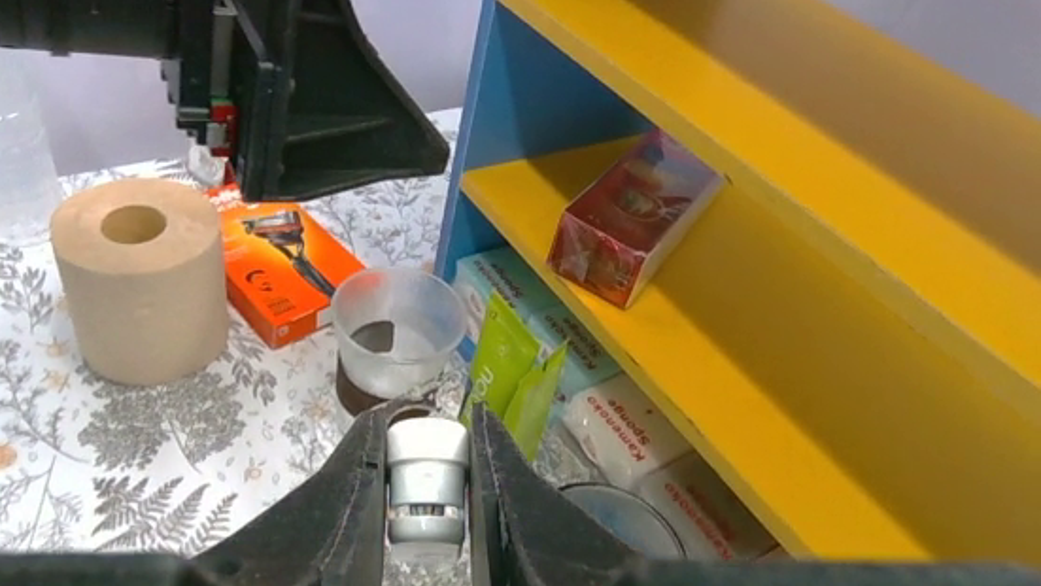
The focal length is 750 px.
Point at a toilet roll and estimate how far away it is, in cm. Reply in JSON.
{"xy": [136, 244], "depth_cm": 46.7}
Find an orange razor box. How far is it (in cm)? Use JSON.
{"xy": [288, 263], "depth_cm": 59.9}
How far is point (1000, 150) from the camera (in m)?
0.35
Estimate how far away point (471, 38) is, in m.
0.86
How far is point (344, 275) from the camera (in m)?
0.60
